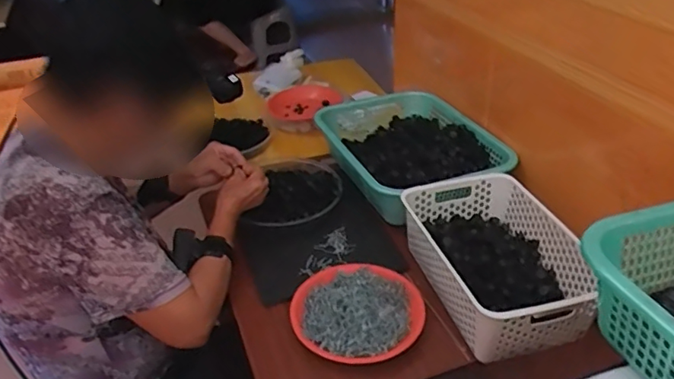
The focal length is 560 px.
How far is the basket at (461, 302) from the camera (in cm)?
86.1
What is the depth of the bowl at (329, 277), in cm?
82.0
